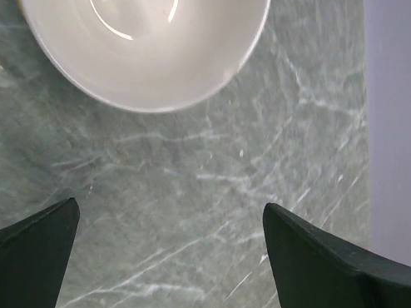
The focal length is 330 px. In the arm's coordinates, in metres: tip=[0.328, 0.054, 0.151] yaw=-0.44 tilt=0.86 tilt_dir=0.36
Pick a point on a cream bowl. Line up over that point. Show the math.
Cream bowl: at (142, 25)
Where the gripper would land: (63, 148)
Error right in the image ≈ 0.033 m
Error up in the image ≈ 0.085 m
Image right, in the arm's axes = (cos(yaw), sin(yaw)) = (cos(-0.44), sin(-0.44)) = (0.905, -0.426)
Image up, in the arm's axes = (-sin(yaw), cos(yaw)) = (0.426, 0.905)
Move = error right × image right + error up × image up = 0.033 × (0.905, -0.426) + 0.085 × (0.426, 0.905) = (0.066, 0.063) m
Target = tip + move = (0.328, 0.054) + (0.066, 0.063) = (0.394, 0.117) m
Length of the move = √(0.066² + 0.063²) = 0.091 m
Already lined up (within 0.02 m)? 0.091 ≥ 0.02, so no
